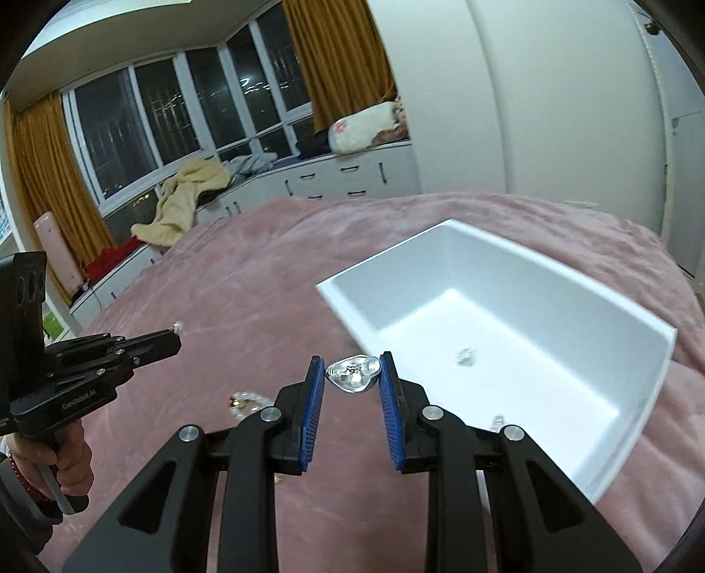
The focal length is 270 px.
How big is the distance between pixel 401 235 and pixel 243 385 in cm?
36.4

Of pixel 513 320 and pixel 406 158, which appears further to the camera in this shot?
pixel 406 158

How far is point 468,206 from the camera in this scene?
0.489 m

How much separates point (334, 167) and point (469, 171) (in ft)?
3.111

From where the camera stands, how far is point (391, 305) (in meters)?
0.326

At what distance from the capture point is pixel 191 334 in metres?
0.409

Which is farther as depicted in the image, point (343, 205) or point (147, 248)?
point (147, 248)

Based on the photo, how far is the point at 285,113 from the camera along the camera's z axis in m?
2.093

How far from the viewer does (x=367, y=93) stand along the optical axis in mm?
1615

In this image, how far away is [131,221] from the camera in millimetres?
1603

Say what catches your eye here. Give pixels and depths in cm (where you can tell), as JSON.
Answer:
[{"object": "box", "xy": [634, 419]}, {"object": "silver charm", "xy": [352, 376], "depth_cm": 11.8}, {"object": "blanket", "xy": [246, 265], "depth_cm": 55.9}]

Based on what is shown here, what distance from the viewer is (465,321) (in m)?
0.306

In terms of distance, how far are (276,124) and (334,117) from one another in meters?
0.793

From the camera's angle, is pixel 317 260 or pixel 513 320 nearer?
pixel 513 320

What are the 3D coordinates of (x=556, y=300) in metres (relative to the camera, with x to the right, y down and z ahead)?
(0.182, 0.007, 0.193)

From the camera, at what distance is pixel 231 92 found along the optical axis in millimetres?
2113

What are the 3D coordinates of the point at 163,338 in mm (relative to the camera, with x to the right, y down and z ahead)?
(-138, 33, 160)

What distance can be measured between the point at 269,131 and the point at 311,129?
1.779 ft
